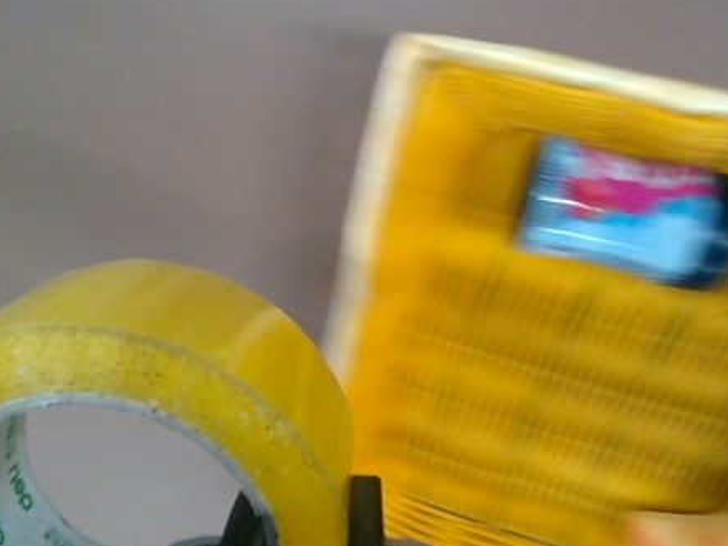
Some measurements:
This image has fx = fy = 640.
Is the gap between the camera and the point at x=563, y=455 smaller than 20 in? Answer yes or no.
yes
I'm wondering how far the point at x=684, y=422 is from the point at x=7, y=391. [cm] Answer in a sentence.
The straight-line distance between the point at x=7, y=391 and the point at x=684, y=422 is 30 cm.
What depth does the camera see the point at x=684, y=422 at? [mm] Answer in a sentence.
From the lens, the point at x=684, y=422 is about 313 mm away.
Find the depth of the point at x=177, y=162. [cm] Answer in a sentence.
The camera is separated from the point at x=177, y=162 by 32 cm.
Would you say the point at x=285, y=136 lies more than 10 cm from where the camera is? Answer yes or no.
yes
